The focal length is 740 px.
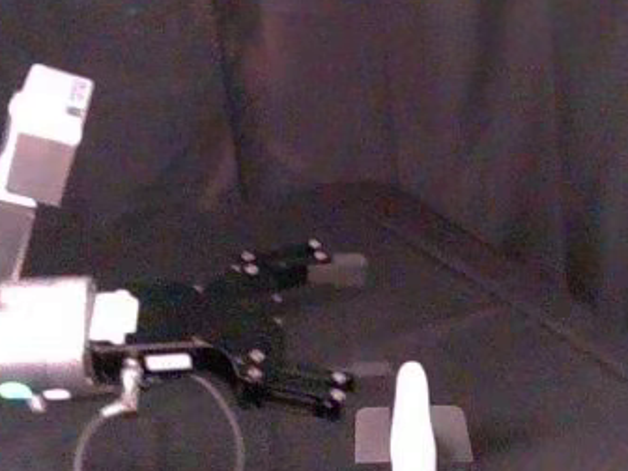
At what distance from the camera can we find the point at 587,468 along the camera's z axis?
1.500 feet

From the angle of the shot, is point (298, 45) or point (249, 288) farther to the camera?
point (298, 45)

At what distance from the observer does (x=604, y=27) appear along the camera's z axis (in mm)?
786

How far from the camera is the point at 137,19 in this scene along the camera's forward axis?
732mm

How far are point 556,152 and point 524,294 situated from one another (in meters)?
0.319

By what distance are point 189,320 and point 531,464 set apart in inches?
9.13

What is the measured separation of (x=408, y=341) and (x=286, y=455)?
0.482 feet

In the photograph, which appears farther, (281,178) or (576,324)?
(281,178)

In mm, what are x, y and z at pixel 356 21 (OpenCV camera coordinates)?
(46, -233, 781)

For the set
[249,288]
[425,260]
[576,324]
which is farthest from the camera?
[425,260]

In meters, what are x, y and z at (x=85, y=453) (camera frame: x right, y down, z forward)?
(-0.146, 0.139, 0.499)

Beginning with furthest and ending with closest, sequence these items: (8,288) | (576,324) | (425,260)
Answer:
(425,260) → (576,324) → (8,288)

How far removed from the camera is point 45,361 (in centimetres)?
37.7

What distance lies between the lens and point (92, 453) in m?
0.499

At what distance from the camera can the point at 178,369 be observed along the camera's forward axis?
1.307 feet

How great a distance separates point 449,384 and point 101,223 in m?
0.445

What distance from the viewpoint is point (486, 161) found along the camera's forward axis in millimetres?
885

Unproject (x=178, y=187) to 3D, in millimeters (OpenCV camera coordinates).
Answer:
(-148, -54, 818)

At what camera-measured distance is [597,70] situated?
2.653 ft

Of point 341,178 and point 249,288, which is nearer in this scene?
point 249,288

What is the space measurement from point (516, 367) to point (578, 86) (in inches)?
16.64

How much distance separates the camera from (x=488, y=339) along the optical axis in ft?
1.882

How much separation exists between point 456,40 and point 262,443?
0.516 metres
